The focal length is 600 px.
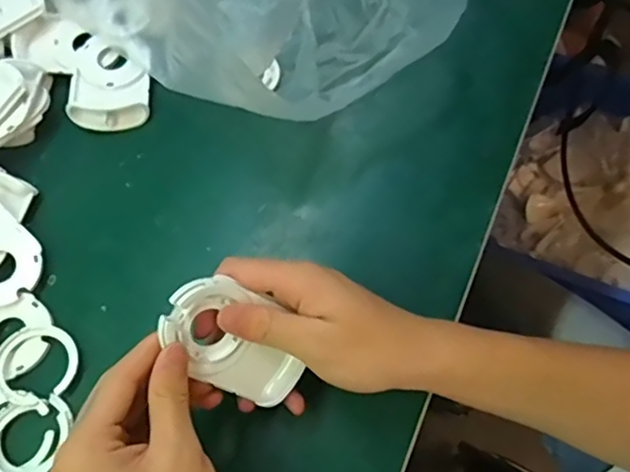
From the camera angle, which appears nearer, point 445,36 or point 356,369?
point 356,369

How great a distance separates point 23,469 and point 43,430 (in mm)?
24

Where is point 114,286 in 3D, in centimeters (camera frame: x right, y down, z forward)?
(-13.8, 3.5, 41.1)

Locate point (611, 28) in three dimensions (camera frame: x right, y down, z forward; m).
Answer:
(0.710, -0.496, 1.433)

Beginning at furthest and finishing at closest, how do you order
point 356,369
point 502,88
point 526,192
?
point 526,192 > point 502,88 > point 356,369

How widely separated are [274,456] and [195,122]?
0.24 meters

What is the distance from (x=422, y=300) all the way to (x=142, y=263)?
0.633 feet

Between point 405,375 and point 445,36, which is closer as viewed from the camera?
point 405,375

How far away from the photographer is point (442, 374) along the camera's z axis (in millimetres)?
321

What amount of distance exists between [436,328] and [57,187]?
0.960ft

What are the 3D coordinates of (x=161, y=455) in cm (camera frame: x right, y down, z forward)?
(-7.1, 10.1, 27.6)

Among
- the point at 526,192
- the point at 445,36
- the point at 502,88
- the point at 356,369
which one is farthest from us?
the point at 526,192

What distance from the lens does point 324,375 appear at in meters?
0.32

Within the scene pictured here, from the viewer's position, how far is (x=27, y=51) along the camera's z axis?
0.47m

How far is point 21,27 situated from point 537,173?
93.9 cm

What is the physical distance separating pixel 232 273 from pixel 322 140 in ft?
0.52

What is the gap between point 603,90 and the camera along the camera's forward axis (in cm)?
112.6

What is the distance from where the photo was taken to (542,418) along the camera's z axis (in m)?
0.34

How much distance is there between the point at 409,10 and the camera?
46.0 centimetres

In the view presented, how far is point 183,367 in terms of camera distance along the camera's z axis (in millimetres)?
308

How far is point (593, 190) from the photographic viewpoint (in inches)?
43.35

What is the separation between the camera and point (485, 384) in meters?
0.33
